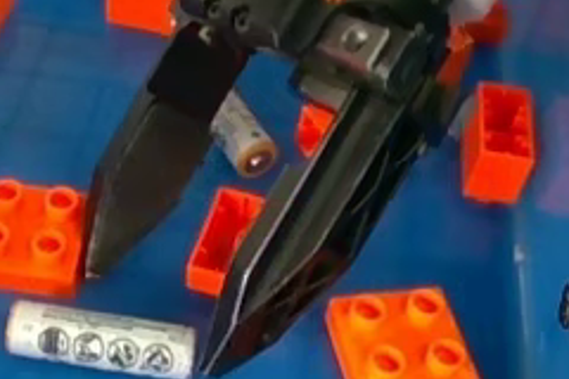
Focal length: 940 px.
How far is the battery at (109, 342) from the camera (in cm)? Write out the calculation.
Physical size ≈ 4.4 cm
Endpoints: (8, 326), (193, 356)
Apparent size = sqrt((193 - 8)^2 + (356 - 326)^2) = 187 px
Distance from the camera = focal length * physical size / apparent size = 940 * 4.4 / 187 = 22.1 cm
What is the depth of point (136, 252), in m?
0.25
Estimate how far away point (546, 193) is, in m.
0.24
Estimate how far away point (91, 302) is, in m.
0.24
